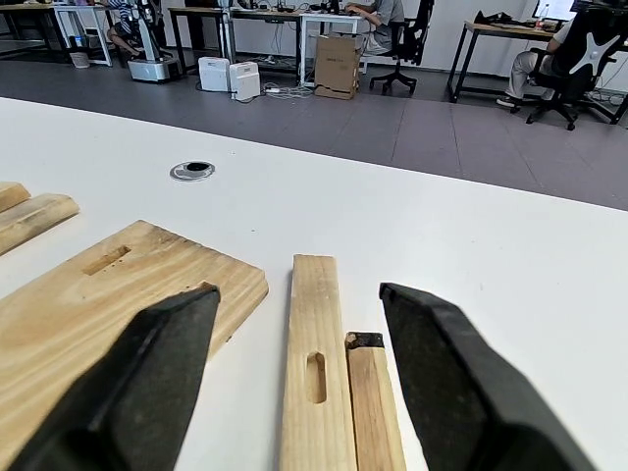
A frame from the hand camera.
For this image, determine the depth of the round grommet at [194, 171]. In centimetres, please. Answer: Estimated at 37.4 cm.
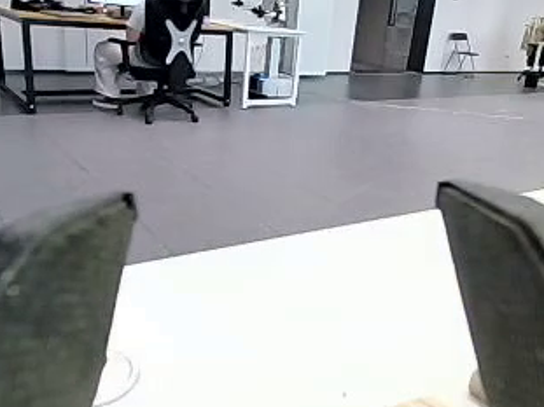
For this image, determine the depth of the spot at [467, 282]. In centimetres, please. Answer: Estimated at 8.8 cm.
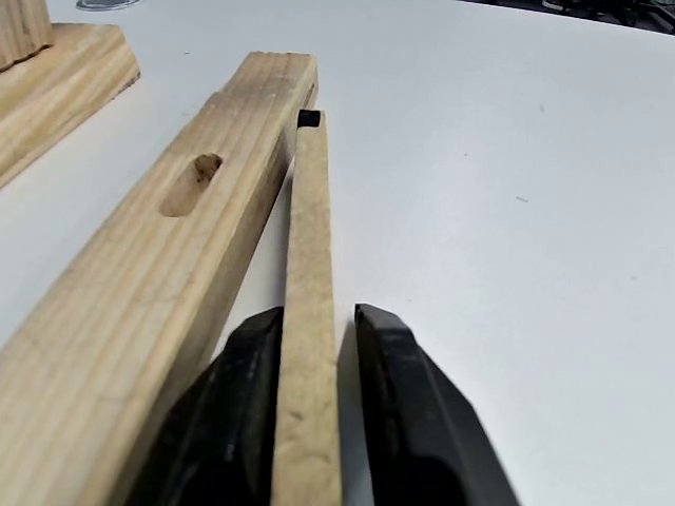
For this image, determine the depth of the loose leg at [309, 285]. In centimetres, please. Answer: Estimated at 8.5 cm.
